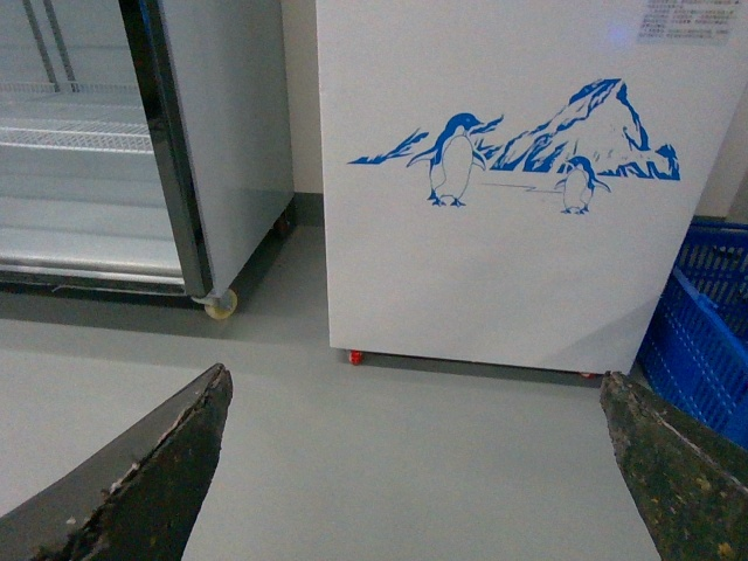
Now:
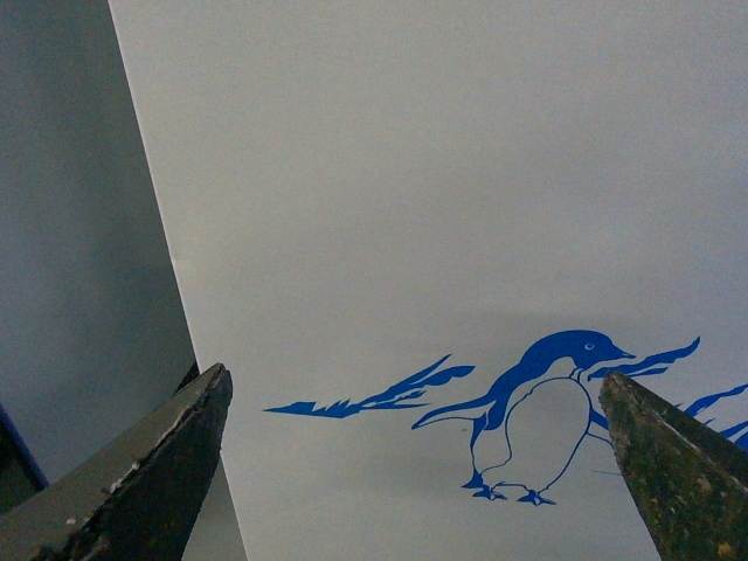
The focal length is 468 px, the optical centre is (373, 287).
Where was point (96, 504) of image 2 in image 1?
on the gripper
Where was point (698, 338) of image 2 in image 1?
moved
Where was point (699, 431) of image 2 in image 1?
on the gripper
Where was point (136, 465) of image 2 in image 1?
on the gripper
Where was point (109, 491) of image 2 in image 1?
on the gripper
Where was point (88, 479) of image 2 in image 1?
on the gripper
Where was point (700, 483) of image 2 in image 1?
on the gripper
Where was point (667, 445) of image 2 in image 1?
on the gripper
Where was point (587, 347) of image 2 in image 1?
moved
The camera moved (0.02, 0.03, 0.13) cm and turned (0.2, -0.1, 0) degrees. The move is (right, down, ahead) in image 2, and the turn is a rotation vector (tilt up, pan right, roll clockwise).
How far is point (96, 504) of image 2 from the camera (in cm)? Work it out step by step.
In image 1: it moves with the camera, so can't triangulate
Estimated depth ~ 6.1 cm
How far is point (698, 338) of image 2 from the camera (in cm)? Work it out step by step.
In image 1: it moved, so can't triangulate
Estimated depth ~ 20.6 cm
